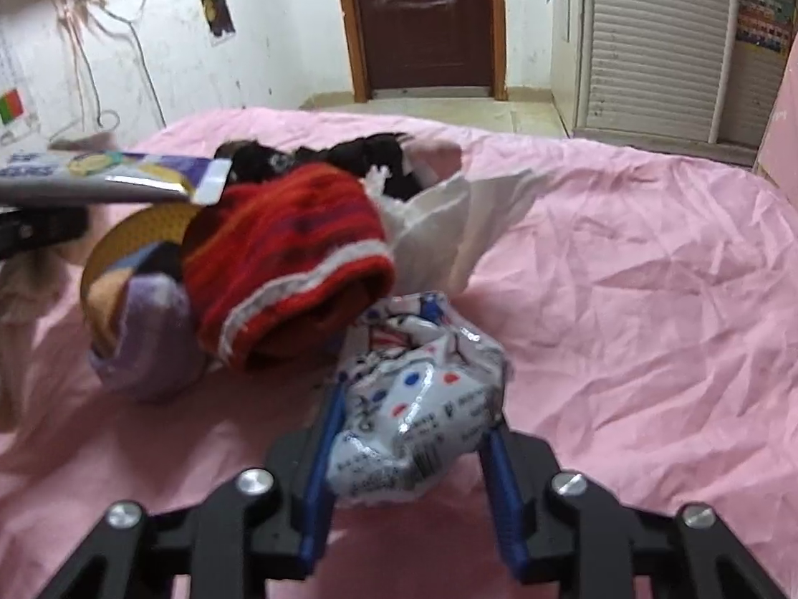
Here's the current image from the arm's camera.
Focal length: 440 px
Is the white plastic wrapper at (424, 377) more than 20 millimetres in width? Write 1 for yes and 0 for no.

1

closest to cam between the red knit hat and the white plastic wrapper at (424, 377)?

The white plastic wrapper

